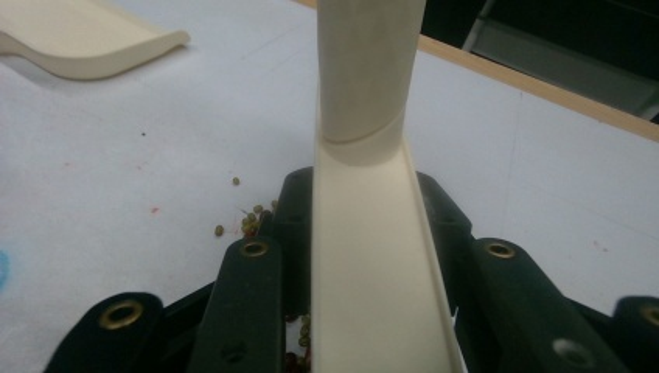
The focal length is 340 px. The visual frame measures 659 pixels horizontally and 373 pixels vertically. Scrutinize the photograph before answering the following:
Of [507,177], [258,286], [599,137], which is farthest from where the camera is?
[599,137]

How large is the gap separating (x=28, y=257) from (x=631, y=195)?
1.290ft

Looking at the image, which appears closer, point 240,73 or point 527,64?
point 240,73

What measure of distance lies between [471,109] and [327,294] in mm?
288

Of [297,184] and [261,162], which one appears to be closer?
[297,184]

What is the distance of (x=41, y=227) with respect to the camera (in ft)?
0.527

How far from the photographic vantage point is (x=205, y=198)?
18.9cm

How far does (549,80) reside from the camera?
1457 mm

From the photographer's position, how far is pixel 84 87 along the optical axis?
9.16 inches

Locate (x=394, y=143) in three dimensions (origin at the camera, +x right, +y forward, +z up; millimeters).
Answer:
(18, 96, 12)

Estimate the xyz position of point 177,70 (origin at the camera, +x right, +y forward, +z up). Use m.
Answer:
(-0.120, 0.267, 0.092)

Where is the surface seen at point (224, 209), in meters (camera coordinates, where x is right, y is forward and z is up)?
(-0.058, 0.187, -0.013)

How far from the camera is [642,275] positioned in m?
0.211

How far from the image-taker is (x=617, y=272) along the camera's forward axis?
20.9 cm

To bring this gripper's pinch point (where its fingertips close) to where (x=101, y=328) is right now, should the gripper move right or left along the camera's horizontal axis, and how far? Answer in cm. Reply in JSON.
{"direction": "left", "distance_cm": 4.6}

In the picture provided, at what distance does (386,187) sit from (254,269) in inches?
1.61

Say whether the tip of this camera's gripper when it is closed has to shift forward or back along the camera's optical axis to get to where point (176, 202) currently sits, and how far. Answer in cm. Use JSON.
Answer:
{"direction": "forward", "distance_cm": 7.1}

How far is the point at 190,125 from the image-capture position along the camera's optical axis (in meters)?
0.227

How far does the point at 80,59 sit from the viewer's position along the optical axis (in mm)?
223

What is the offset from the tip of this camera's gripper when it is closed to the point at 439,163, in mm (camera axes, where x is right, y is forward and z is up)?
(72, 135, 23)

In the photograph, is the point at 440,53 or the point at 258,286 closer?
the point at 258,286

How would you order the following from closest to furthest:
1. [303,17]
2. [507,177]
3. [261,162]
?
1. [261,162]
2. [507,177]
3. [303,17]

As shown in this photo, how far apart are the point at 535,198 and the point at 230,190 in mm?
210

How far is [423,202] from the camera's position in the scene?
0.085 meters

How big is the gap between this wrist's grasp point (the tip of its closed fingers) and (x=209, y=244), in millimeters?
94

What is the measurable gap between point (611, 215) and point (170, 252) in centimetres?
29.6

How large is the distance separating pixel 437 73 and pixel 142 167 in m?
0.284
